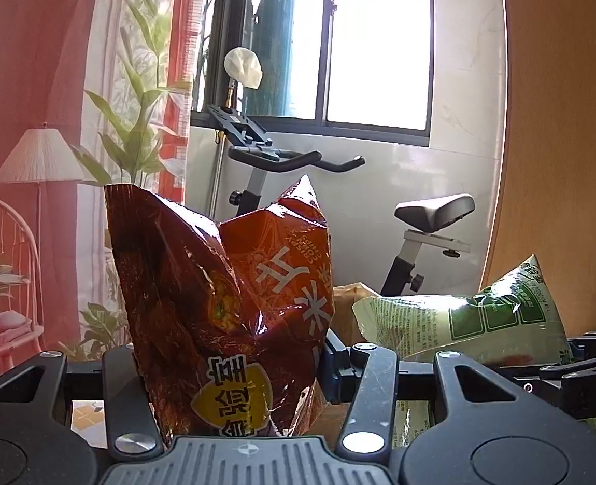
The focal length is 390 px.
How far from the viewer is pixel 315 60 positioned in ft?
5.201

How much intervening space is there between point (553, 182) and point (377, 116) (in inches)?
38.91

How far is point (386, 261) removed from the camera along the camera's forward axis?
139.2 centimetres

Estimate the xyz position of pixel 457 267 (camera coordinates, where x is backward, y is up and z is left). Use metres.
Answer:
(-1.257, -0.085, -0.553)

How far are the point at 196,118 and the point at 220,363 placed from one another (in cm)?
166.1

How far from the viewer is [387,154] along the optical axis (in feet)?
4.414

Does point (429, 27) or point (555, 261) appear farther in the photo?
point (429, 27)

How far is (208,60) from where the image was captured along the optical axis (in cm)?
168.5

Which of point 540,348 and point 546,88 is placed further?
point 546,88

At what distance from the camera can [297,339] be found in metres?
0.111

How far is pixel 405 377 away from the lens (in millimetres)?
95

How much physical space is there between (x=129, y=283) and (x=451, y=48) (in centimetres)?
142.5

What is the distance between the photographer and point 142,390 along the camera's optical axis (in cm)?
7.5

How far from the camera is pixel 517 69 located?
0.607 metres

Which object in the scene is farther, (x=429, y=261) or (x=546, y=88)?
(x=429, y=261)

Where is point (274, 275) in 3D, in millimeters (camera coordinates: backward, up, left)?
(-114, -10, 7)

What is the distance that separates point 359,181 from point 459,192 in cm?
37.2
